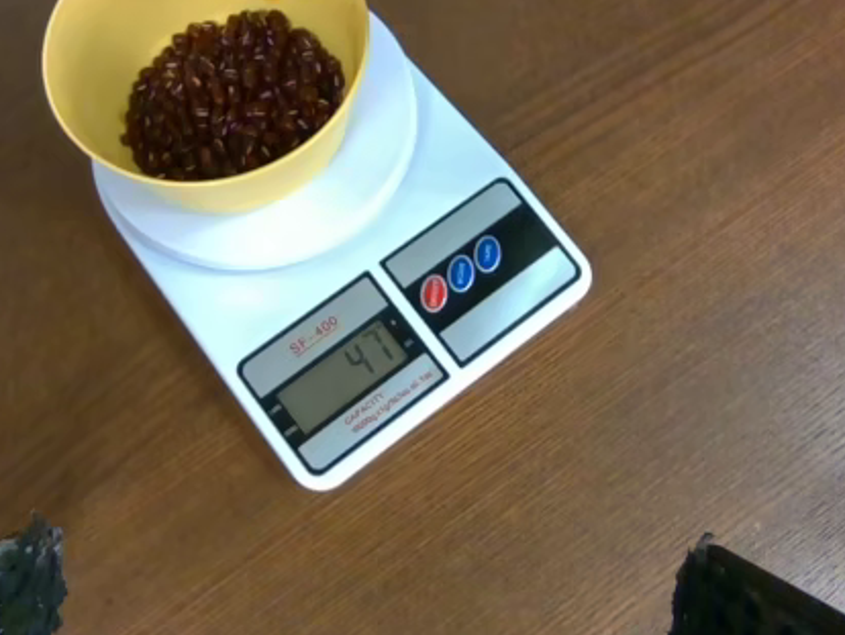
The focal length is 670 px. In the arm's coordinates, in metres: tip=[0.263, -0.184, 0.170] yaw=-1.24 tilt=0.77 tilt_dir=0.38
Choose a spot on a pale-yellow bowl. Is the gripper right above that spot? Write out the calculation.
Pale-yellow bowl: pixel (121, 13)
Going straight down, the gripper lands at: (398, 564)
Error right in the picture ~ -0.109 m
Error up in the picture ~ 0.209 m
Picture right, in the arm's axes = (cos(yaw), sin(yaw)) = (cos(-1.24), sin(-1.24)) = (0.325, -0.946)
Picture up, in the arm's axes = (-sin(yaw), cos(yaw)) = (0.946, 0.325)
Move = error right * picture right + error up * picture up = -0.109 * (0.325, -0.946) + 0.209 * (0.946, 0.325) = (0.162, 0.171) m
Goal = tip + move = (0.263, -0.184) + (0.162, 0.171) = (0.425, -0.013) m
Length of the move = sqrt(0.162**2 + 0.171**2) = 0.236 m
Lined up (within 0.02 m)? 0.236 >= 0.02, so no
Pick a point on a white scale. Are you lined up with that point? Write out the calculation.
White scale: pixel (358, 295)
Going straight down, the gripper lands at: (398, 564)
Error right in the picture ~ -0.016 m
Error up in the picture ~ 0.107 m
Picture right, in the arm's axes = (cos(yaw), sin(yaw)) = (cos(-1.24), sin(-1.24)) = (0.325, -0.946)
Picture up, in the arm's axes = (-sin(yaw), cos(yaw)) = (0.946, 0.325)
Move = error right * picture right + error up * picture up = -0.016 * (0.325, -0.946) + 0.107 * (0.946, 0.325) = (0.096, 0.050) m
Goal = tip + move = (0.263, -0.184) + (0.096, 0.050) = (0.359, -0.134) m
Length of the move = sqrt(0.096**2 + 0.050**2) = 0.108 m
Lined up (within 0.02 m)? 0.108 >= 0.02, so no
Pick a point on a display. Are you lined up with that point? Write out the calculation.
Display: pixel (370, 356)
Going straight down, the gripper lands at: (398, 564)
Error right in the picture ~ -0.011 m
Error up in the picture ~ 0.081 m
Picture right, in the arm's axes = (cos(yaw), sin(yaw)) = (cos(-1.24), sin(-1.24)) = (0.325, -0.946)
Picture up, in the arm's axes = (-sin(yaw), cos(yaw)) = (0.946, 0.325)
Move = error right * picture right + error up * picture up = -0.011 * (0.325, -0.946) + 0.081 * (0.946, 0.325) = (0.073, 0.037) m
Goal = tip + move = (0.263, -0.184) + (0.073, 0.037) = (0.336, -0.147) m
Length of the move = sqrt(0.073**2 + 0.037**2) = 0.082 m
Lined up (within 0.02 m)? 0.082 >= 0.02, so no
